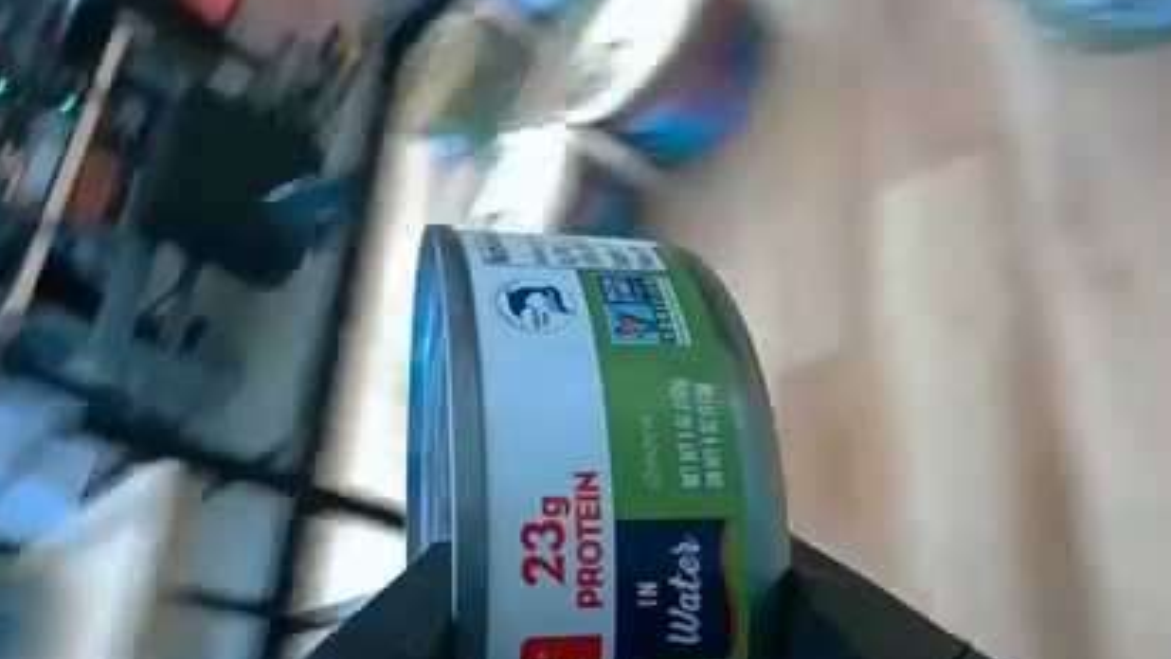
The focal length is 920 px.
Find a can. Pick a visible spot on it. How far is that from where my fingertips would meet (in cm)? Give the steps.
Where the fingertips would meet: pixel (611, 586), depth ≈ 11.0 cm
Can: pixel (592, 447), depth ≈ 8.9 cm
Ahead = object depth - fingertip depth = 8.9 - 11.0 = -2.1 cm
Right of the fingertips ≈ -0.4 cm
Down from the fingertips ≈ -1.7 cm
Distance = sqrt(ahead^2 + right^2 + down^2) = sqrt((-2.1)^2 + (-0.4)^2 + (-1.7)^2) = 2.7 cm
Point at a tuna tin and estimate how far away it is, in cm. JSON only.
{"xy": [561, 186], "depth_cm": 36.2}
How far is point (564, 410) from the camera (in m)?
0.090
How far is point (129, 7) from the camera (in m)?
3.959
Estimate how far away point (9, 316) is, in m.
3.382
